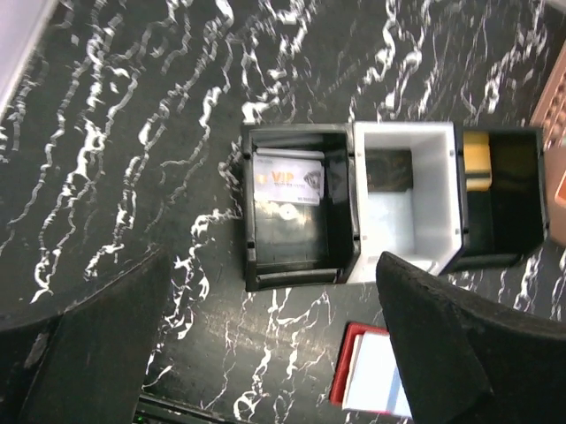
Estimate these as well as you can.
Which is the more distant of the printed card at (287, 181) and the surface at (249, 245)?
Answer:
printed card at (287, 181)
The surface at (112, 166) is how far from the printed card at (287, 181)? [inches]
Answer:
8.1
Estimate depth: the surface at (112, 166). [inches]
Answer:
15.8
Between the surface at (394, 309) and the surface at (189, 205), which is further from where the shot was taken?
Answer:
surface at (189, 205)
